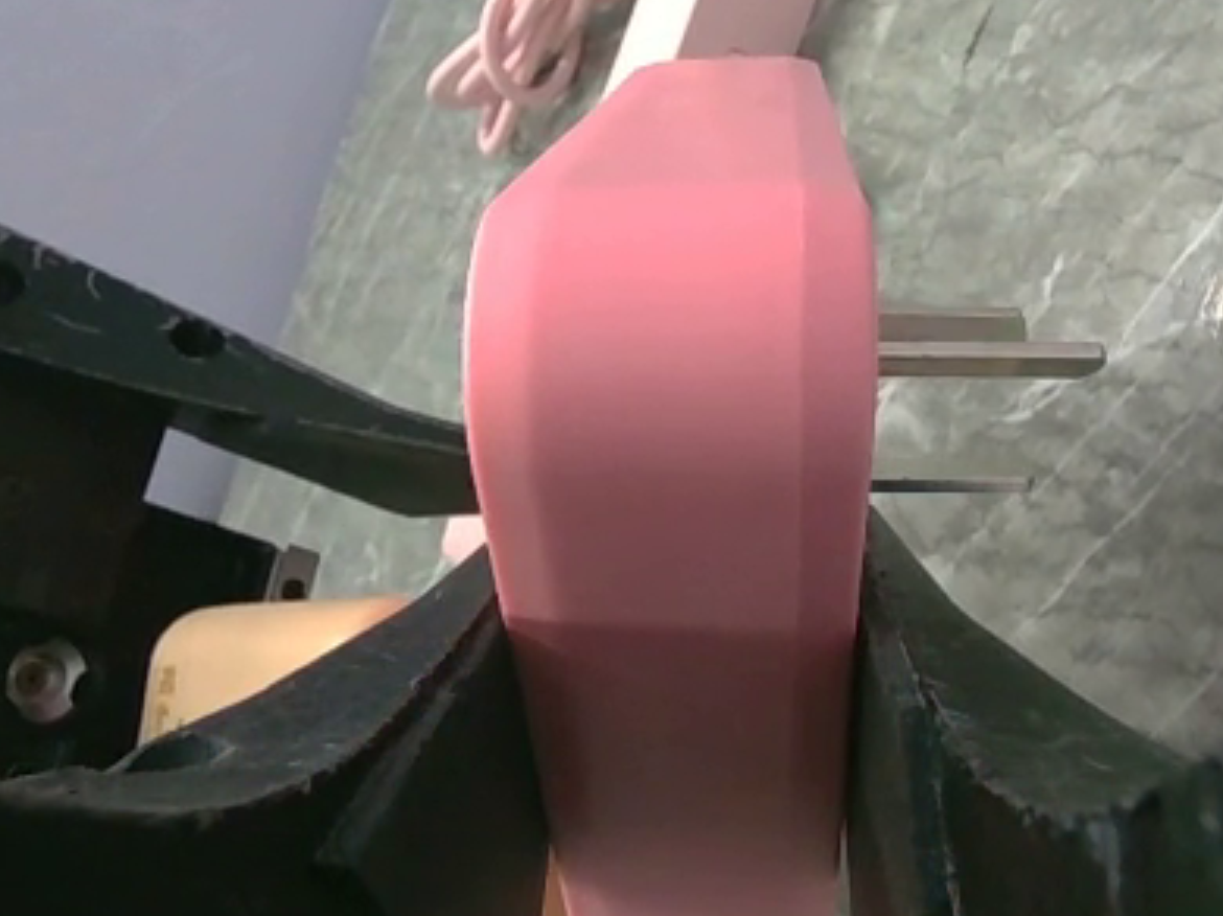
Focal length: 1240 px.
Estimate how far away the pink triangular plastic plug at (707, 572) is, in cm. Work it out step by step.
Actual size ≈ 2.9 cm
Edge pixels: (497, 572), (860, 572)
Size in pixels = 860 − 497 = 363 px
Distance = focal length × actual size / size in pixels = 1240 × 2.9 / 363 = 9.9 cm
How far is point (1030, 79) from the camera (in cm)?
28.6
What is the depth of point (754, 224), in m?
0.09
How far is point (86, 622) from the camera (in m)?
0.23
